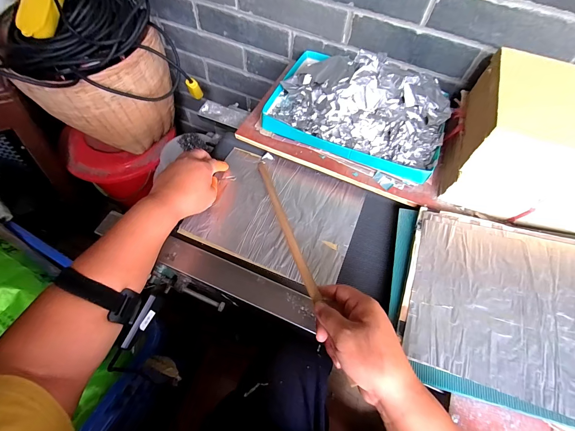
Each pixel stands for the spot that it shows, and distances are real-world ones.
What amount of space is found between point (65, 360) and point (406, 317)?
1.179ft

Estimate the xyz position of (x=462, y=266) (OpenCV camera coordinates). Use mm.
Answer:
(229, 66, 371)

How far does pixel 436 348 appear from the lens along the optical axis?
0.322m

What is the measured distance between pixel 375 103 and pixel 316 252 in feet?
0.863

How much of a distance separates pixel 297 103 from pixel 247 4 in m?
0.251

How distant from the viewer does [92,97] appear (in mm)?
568

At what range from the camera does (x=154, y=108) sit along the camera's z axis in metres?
0.684

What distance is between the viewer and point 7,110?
1.957ft

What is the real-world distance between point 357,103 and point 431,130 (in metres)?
0.133

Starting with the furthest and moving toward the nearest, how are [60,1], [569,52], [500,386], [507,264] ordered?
[60,1], [569,52], [507,264], [500,386]

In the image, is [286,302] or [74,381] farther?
[286,302]

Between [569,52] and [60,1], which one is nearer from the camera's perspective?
[569,52]

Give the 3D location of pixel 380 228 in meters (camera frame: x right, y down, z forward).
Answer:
(0.147, 0.021, 0.447)

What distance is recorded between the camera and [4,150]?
0.647m

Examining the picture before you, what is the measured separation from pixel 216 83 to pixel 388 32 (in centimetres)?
45.4

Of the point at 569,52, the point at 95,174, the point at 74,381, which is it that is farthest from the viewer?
the point at 95,174

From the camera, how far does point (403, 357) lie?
25.8 centimetres

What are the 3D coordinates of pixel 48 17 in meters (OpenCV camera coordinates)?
(-0.462, -0.382, 0.546)

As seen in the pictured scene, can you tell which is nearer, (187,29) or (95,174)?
(187,29)

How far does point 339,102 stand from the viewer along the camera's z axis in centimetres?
46.9

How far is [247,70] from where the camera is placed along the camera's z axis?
69.0cm

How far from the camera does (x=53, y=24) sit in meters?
0.556

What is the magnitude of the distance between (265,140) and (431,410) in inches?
16.50
